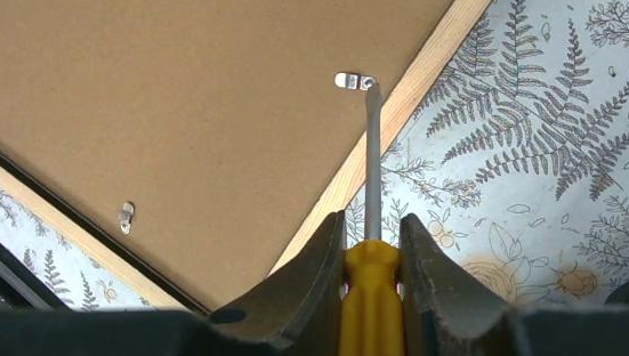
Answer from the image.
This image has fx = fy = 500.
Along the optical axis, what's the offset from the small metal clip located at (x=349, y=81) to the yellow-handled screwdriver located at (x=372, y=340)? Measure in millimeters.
-169
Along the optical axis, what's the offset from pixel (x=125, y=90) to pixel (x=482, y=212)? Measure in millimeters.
-43
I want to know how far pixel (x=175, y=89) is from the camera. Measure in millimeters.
310
